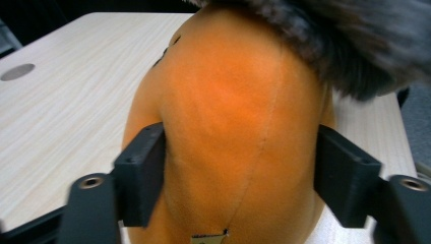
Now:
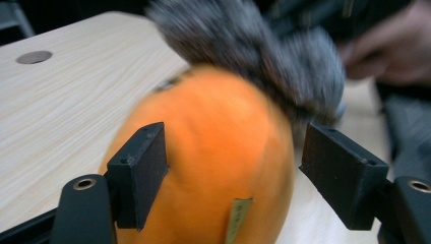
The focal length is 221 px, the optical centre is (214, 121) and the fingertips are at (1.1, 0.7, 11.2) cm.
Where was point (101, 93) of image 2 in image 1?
[86, 94]
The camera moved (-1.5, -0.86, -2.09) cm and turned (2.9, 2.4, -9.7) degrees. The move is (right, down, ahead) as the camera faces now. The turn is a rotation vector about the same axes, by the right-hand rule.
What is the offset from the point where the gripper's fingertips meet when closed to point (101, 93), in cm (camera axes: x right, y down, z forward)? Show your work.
Match in image 1: (86, 94)
Lens distortion: small
Without the rotation = (86, 94) rotated by (-2.9, -2.4, 9.7) degrees = (80, 82)
Parallax in x = 80 − 101 = -21 px
Pixels from centre = 80 − 214 = -134 px
Depth = (focal length × move right − pixels from centre × move ahead) / parallax = (221 × (-1.5) − (-134) × (-2.09)) / (-21) = (-331.5 − 280.06) / (-21) = -611.56 / (-21) = 29.1 cm
Right of the camera ≈ -15.0 cm
Down from the camera ≈ -3.8 cm
From the fingertips = (right, down, depth) − fingertips = (-15.0, -3.8, 29.1) − (1.1, 0.7, 11.2) = (-16.1, -4.5, 17.9) cm
Is that point where the fingertips would close? no
